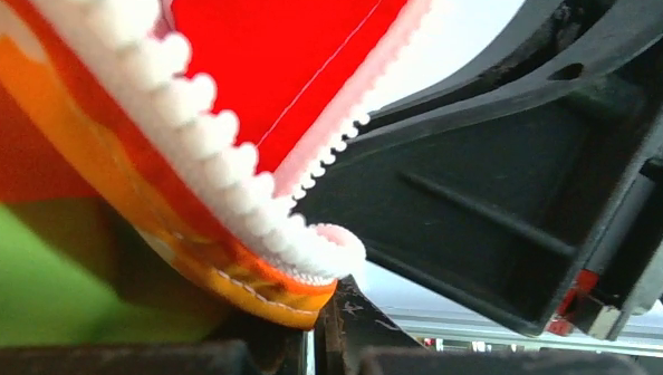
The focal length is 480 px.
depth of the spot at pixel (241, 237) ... 7.5cm
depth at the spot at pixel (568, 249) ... 11.9cm
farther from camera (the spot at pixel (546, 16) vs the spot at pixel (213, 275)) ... the spot at pixel (546, 16)
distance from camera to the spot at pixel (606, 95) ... 11.4cm
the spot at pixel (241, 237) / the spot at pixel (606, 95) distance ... 9.3cm
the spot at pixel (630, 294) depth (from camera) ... 12.0cm
